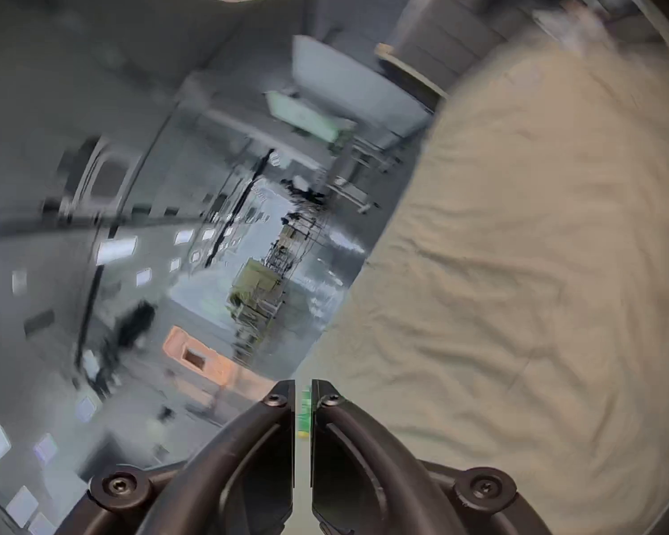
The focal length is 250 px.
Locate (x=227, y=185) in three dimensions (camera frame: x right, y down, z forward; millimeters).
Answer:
(-3136, -2502, 6908)

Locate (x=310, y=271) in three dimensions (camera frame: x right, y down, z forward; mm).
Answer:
(-452, 72, 4821)

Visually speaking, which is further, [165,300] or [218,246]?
[218,246]

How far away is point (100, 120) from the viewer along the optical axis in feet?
8.37

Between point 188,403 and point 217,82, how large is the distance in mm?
8837

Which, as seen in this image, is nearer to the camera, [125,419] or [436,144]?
[436,144]

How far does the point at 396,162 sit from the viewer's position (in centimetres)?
323.2

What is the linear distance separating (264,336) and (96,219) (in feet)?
13.45

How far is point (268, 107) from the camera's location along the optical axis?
17.081ft

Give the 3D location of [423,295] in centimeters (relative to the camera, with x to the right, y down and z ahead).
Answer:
(20.8, 6.5, 57.0)

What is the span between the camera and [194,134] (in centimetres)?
585.4

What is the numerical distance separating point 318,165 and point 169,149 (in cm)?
405.5

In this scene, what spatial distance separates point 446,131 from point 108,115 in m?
5.12

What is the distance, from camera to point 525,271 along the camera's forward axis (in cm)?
34.0

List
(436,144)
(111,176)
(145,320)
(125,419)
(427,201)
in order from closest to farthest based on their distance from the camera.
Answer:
(427,201) → (436,144) → (111,176) → (125,419) → (145,320)

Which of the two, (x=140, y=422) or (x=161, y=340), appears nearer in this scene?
(x=140, y=422)

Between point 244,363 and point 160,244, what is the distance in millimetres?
4245

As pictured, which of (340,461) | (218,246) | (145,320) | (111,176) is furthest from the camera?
(218,246)

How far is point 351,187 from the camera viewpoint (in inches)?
148.42

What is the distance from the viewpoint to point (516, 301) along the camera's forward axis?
335mm

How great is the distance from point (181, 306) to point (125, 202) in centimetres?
326.0

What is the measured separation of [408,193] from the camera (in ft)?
3.26

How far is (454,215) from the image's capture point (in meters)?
0.61
